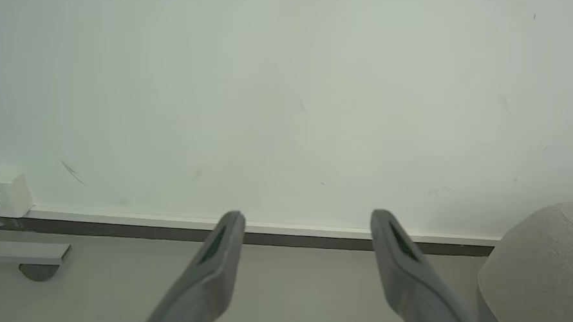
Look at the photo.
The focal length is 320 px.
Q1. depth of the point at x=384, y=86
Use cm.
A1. 63.4 cm

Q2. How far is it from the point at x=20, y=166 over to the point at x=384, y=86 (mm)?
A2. 776 mm

